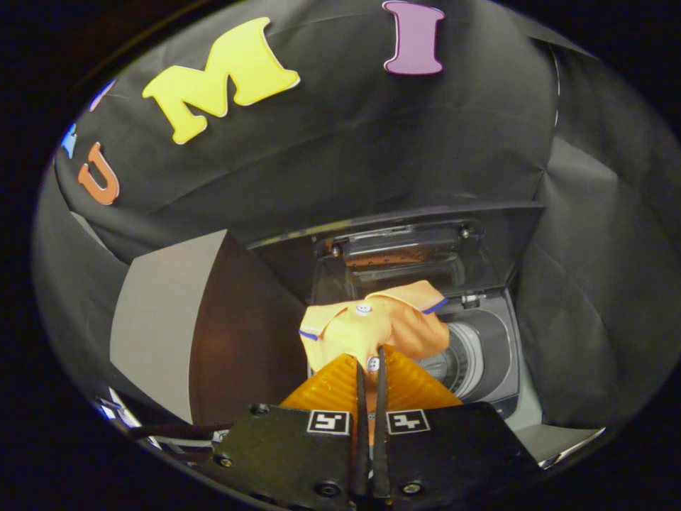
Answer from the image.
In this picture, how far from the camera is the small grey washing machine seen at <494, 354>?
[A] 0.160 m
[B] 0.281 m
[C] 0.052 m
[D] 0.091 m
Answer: [B]
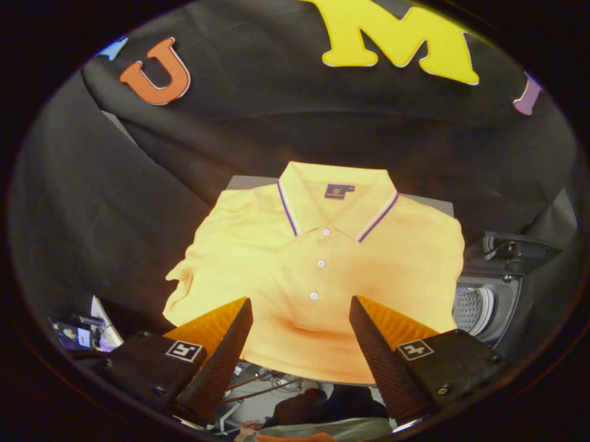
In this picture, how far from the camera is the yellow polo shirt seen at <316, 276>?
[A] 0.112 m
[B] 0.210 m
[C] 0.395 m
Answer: [B]
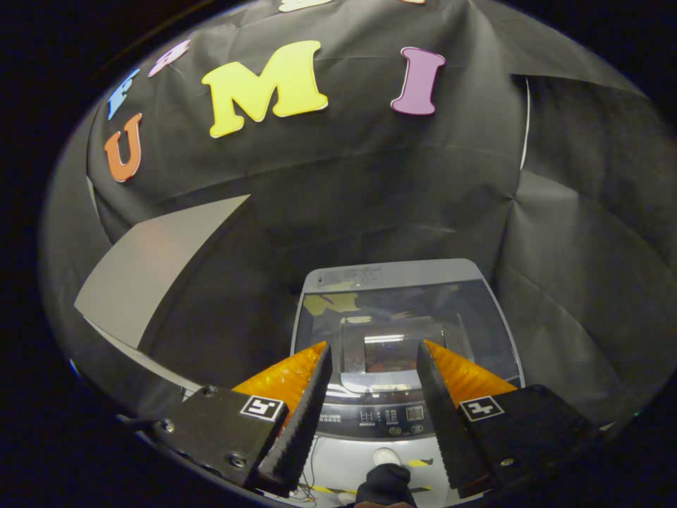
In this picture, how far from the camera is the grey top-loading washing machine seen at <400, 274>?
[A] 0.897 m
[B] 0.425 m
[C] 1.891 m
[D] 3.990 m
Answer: [B]
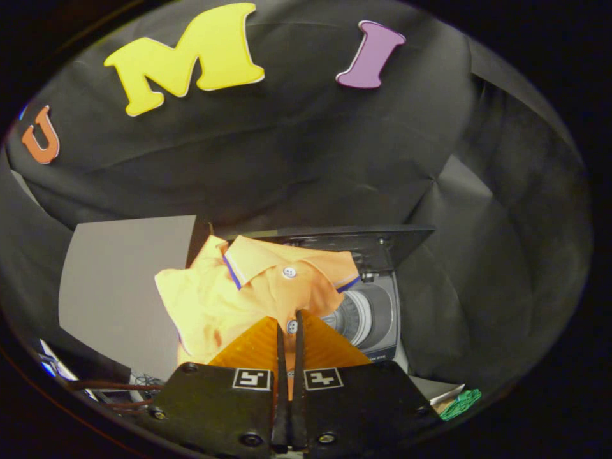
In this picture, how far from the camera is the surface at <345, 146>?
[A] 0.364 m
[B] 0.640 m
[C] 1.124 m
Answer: [B]
